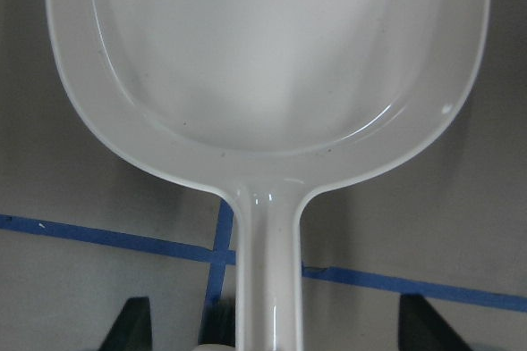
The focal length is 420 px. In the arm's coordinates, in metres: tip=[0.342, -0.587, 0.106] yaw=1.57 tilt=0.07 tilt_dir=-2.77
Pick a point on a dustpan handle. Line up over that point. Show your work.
Dustpan handle: at (268, 298)
Spot straight below the gripper: (270, 278)
Offset right in the picture ≈ -0.001 m
Offset up in the picture ≈ -0.009 m
Picture right, in the arm's axes = (cos(yaw), sin(yaw)) = (cos(1.57), sin(1.57)) = (0.001, 1.000)
Picture up, in the arm's axes = (-sin(yaw), cos(yaw)) = (-1.000, 0.001)
Move = offset right · picture right + offset up · picture up = -0.001 · (0.001, 1.000) + (-0.009) · (-1.000, 0.001) = (0.009, -0.001) m
New position = tip + move = (0.342, -0.587) + (0.009, -0.001) = (0.351, -0.588) m
Length of the move = √(0.009² + (-0.001)²) = 0.009 m
Lined up already (within 0.02 m)? 0.009 < 0.02, so yes
